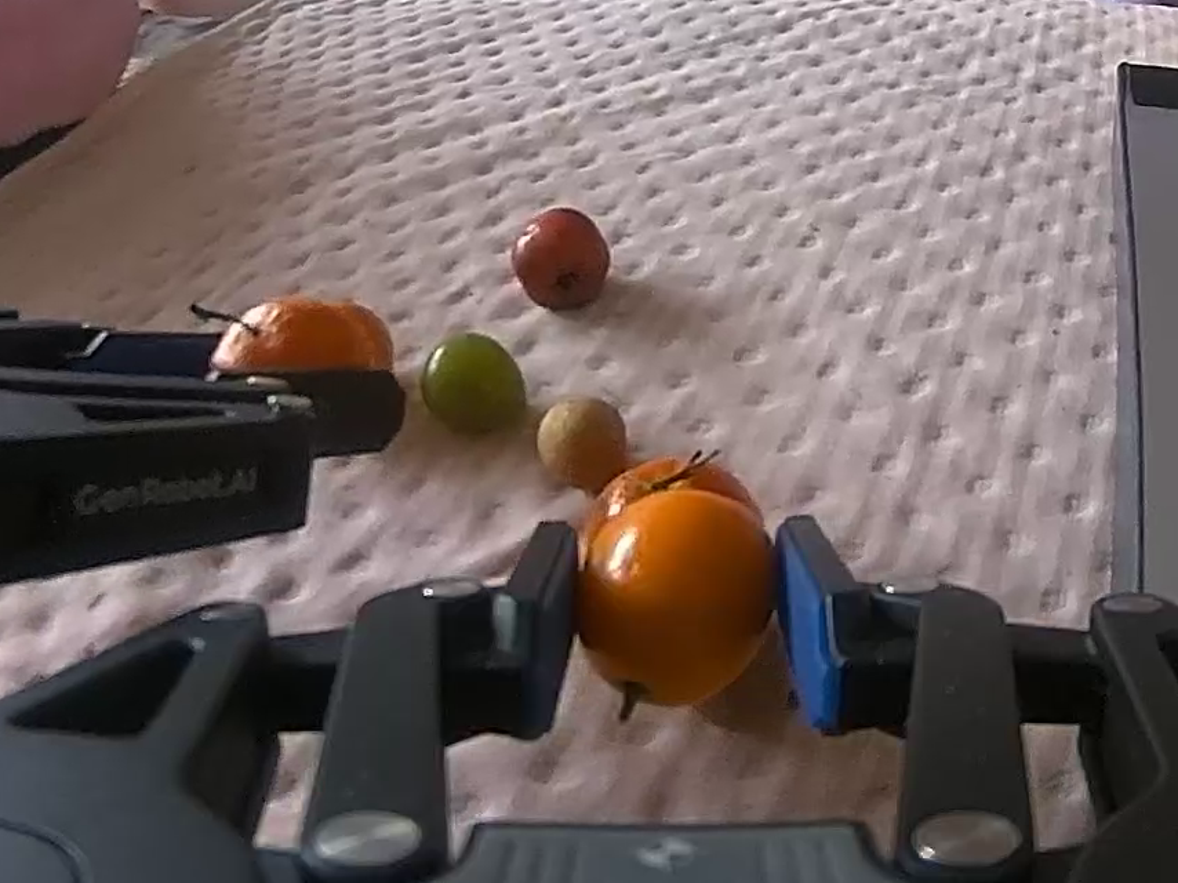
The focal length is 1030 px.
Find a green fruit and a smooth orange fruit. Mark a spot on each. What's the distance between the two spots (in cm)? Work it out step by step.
Green fruit: pixel (472, 382), depth ≈ 27.9 cm
Smooth orange fruit: pixel (676, 592), depth ≈ 13.0 cm
Difference in the image plane ≈ 5.7 cm
Depth difference = 27.9 - 13.0 = 14.9 cm
Distance = √(difference in the image plane² + depth difference²) = √(5.7² + 14.9²) = 16.0 cm
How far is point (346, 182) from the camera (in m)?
0.41
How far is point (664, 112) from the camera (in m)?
0.44
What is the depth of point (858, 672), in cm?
9.5
